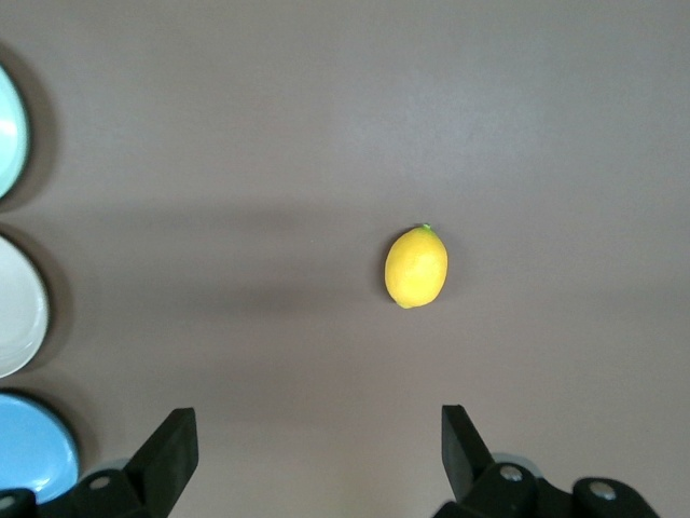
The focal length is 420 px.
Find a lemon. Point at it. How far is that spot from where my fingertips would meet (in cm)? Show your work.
Where the fingertips would meet: at (320, 412), depth ≈ 16.4 cm
Lemon: at (417, 258), depth ≈ 43.0 cm
Forward = object depth - fingertip depth = 43.0 - 16.4 = 26.6 cm
Right of the fingertips ≈ 8.3 cm
Down from the fingertips ≈ -6.2 cm
Straight-line distance = √(forward² + right² + down²) = √(26.6² + 8.3² + (-6.2)²) = 28.5 cm
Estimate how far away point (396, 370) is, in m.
0.516
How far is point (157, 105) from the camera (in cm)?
45.8
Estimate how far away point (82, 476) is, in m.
0.556
